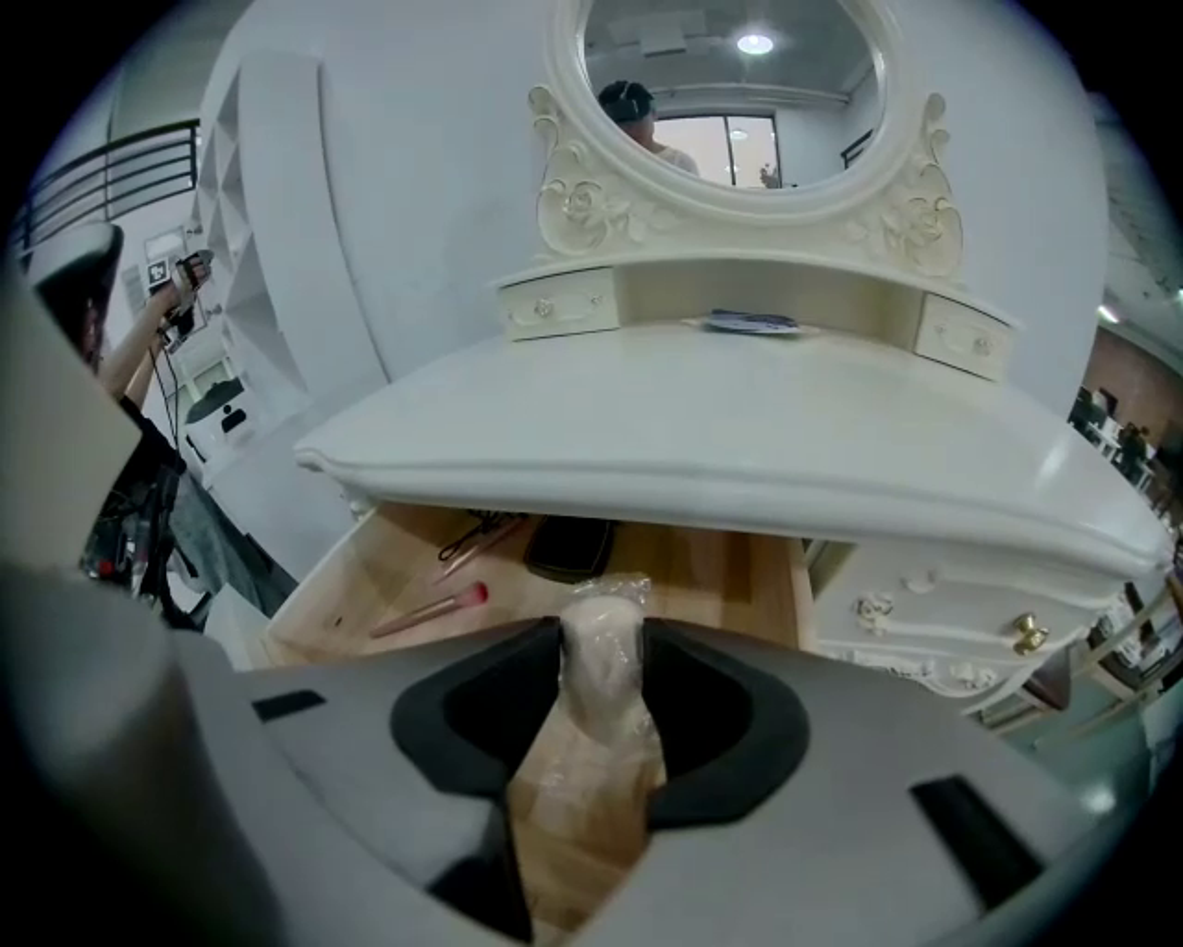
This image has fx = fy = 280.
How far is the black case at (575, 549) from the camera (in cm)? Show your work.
Real size ≈ 7.0 cm
Endpoints: (531, 543), (608, 554)
Size in the image = sqrt((608 - 531)^2 + (554 - 543)^2) = 78 px
Distance from the camera = focal length * real size / size in the image = 280 * 7.0 / 78 = 25.1 cm
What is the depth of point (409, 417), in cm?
19.6
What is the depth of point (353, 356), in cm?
62.7
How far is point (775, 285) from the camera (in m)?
0.304
